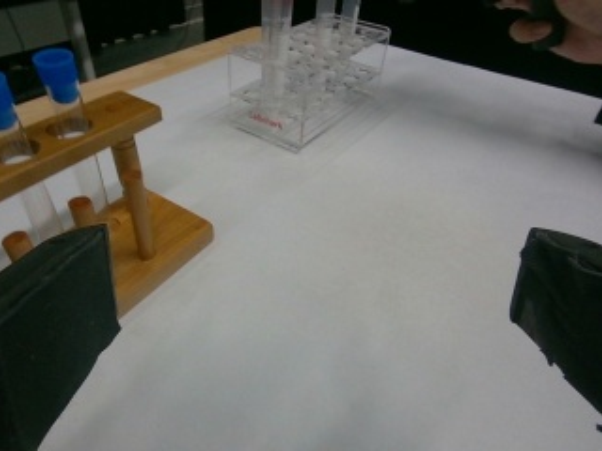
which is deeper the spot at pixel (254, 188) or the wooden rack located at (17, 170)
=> the spot at pixel (254, 188)
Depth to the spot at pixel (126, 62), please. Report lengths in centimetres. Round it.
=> 202 cm
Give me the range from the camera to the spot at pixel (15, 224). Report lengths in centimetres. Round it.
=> 26 cm
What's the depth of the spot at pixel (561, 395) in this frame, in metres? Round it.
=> 0.21 m
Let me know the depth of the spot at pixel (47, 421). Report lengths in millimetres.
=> 64 mm
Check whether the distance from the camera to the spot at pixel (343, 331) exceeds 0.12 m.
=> yes
